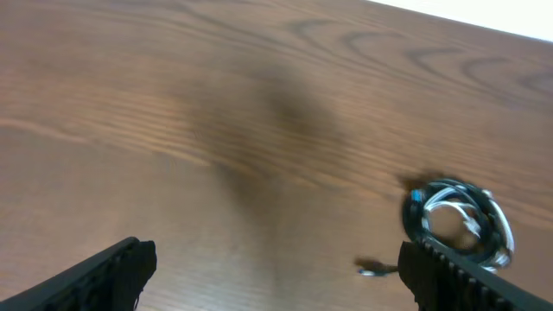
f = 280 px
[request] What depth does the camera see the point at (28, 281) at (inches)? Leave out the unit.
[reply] 11.5
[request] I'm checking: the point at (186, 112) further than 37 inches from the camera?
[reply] No.
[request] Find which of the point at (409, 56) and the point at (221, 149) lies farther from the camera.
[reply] point at (409, 56)
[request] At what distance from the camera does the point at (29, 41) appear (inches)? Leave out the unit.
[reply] 15.3
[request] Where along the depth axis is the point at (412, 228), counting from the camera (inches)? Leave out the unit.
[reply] 13.5
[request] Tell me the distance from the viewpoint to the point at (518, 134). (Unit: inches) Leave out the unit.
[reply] 16.8
